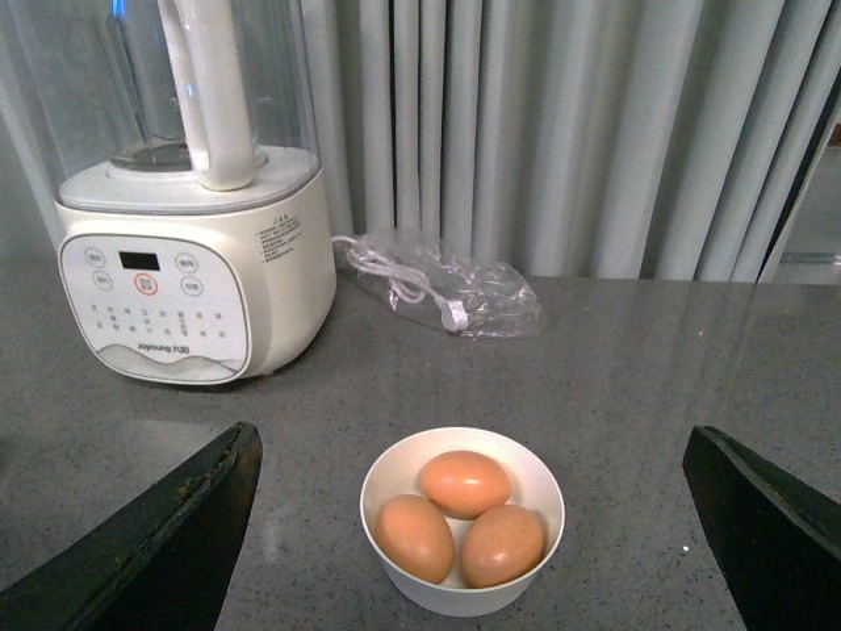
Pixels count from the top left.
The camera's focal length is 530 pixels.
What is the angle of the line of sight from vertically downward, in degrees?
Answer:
~60 deg
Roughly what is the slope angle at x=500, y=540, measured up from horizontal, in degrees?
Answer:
~8 deg
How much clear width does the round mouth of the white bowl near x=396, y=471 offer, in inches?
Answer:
~4.3 inches
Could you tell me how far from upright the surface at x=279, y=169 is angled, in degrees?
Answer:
~81 deg
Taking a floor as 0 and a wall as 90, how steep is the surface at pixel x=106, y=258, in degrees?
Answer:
~89 deg
